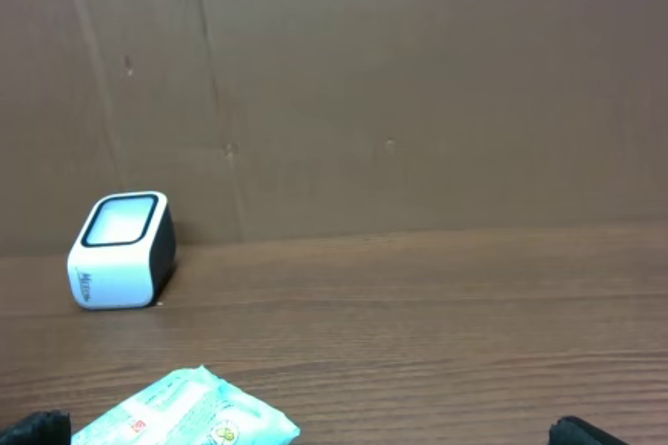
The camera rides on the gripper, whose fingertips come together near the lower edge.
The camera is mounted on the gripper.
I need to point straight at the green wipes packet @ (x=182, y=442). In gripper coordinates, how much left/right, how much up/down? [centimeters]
You'd move 5.0cm to the left and 7.7cm down.
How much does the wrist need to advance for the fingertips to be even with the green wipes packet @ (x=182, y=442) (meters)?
0.076m from the fingertips.
